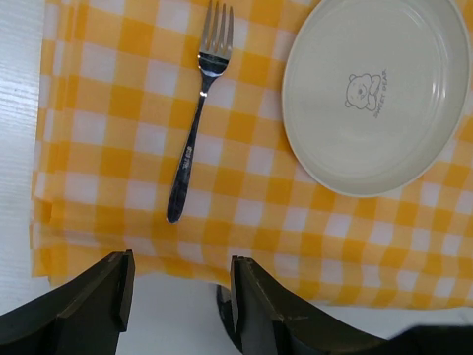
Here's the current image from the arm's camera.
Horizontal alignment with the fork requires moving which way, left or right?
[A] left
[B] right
[B] right
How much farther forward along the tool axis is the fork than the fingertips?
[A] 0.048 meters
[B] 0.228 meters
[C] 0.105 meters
[B] 0.228 meters
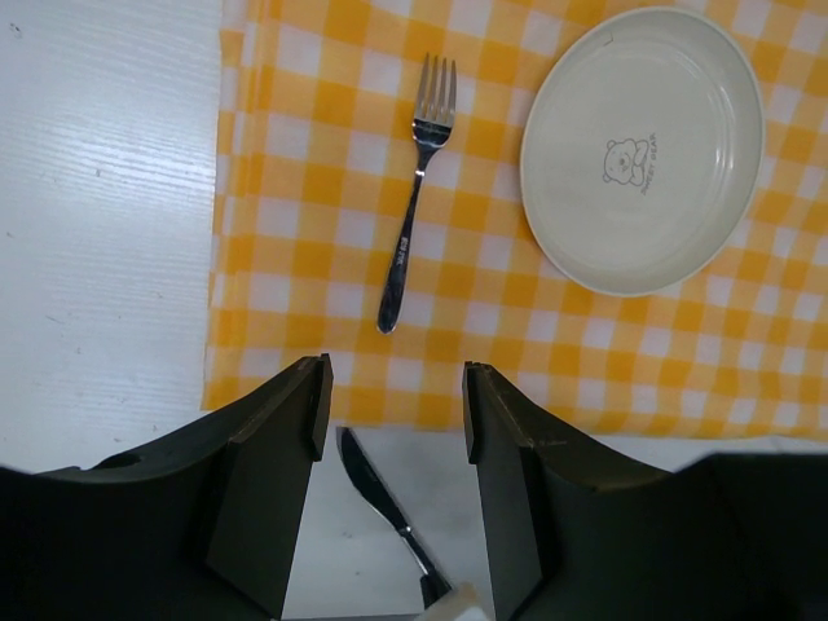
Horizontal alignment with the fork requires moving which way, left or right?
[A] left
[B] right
[B] right
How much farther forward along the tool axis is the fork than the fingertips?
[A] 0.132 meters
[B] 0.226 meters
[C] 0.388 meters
[B] 0.226 meters
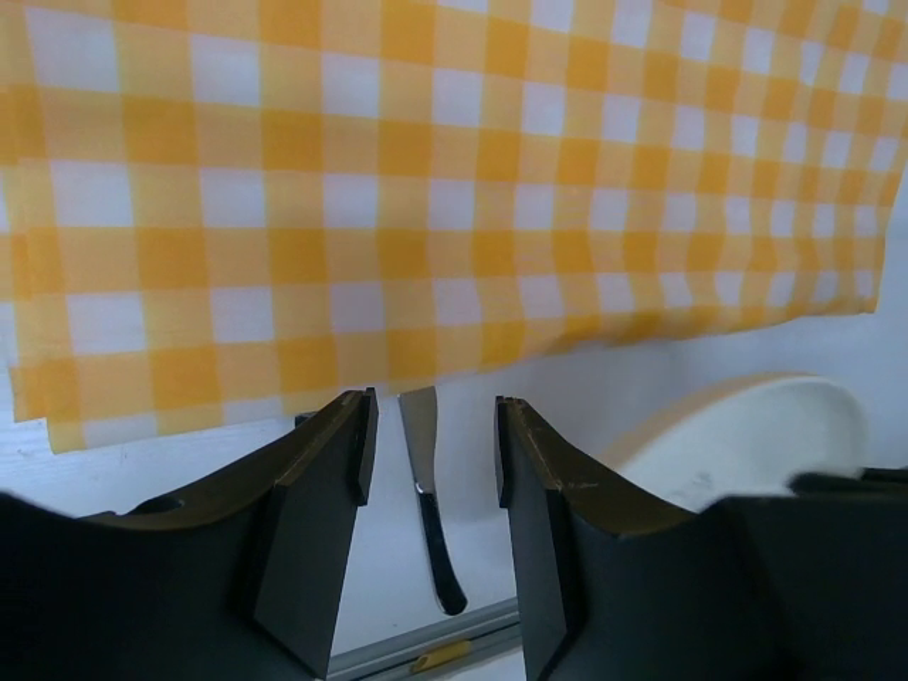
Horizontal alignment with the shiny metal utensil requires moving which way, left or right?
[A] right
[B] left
[B] left
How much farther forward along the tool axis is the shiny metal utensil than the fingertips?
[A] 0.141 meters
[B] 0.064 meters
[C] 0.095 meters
[C] 0.095 meters
